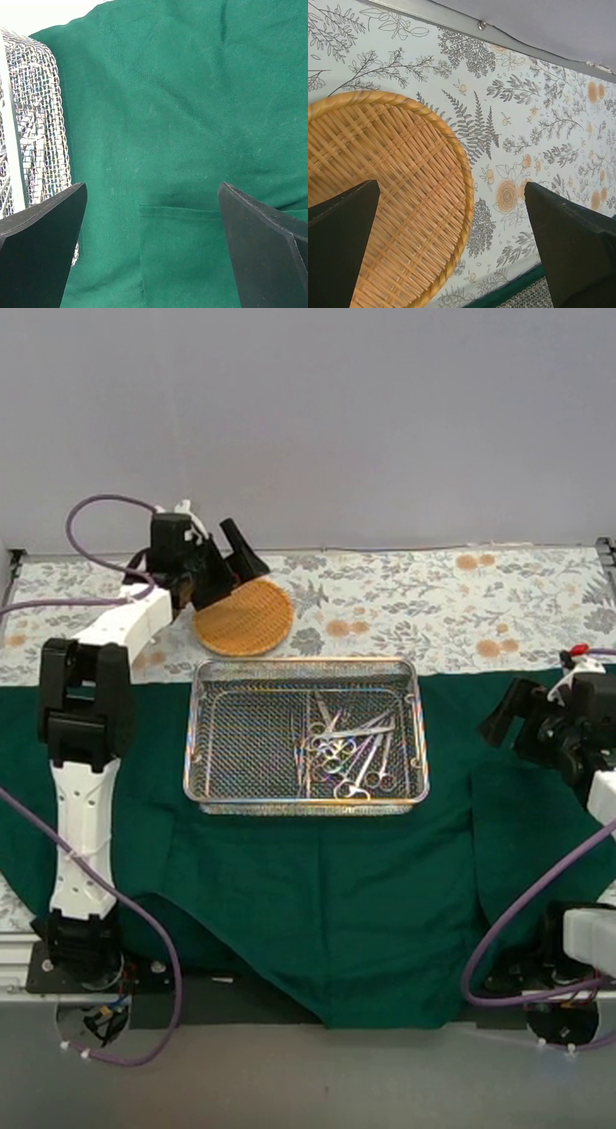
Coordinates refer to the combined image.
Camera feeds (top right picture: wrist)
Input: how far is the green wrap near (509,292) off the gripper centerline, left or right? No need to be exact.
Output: About 7 cm right, I think.
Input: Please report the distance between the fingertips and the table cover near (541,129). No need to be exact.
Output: I'd put it at 25 cm.
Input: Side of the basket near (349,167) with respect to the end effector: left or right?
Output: From what I can see, left.
